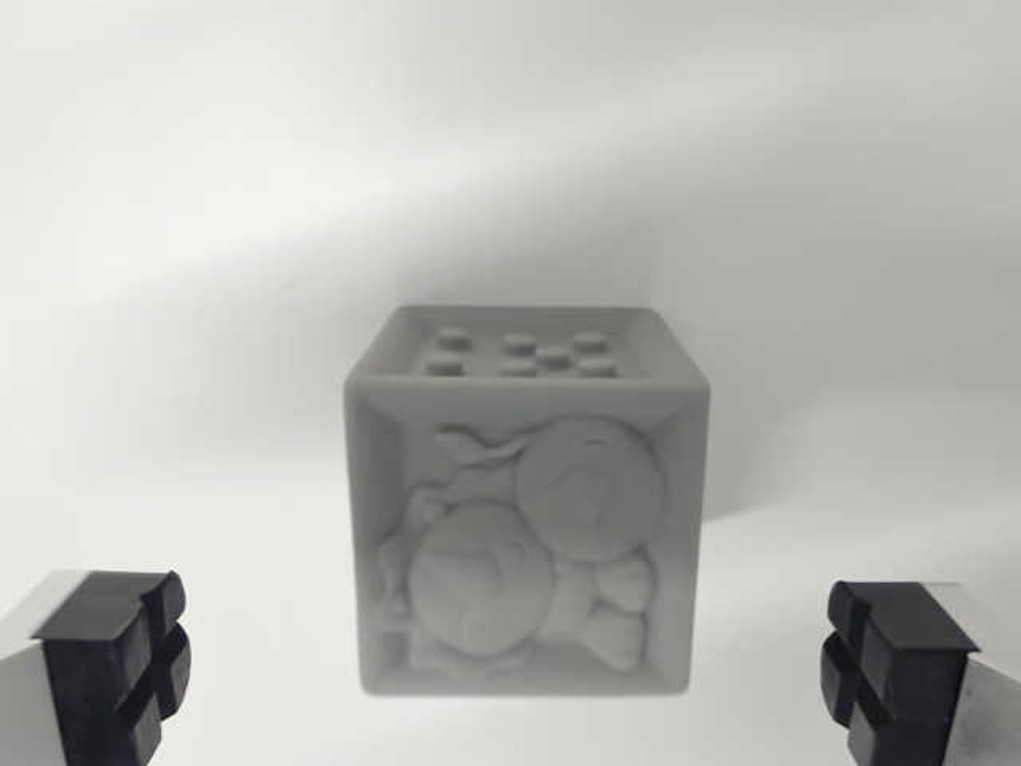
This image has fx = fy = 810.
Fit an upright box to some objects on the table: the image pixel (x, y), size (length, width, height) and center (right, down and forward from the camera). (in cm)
- gray toy block: [527, 484], [5.3, 5.3, 5.5], [0.3, 1.7, 15.1] cm

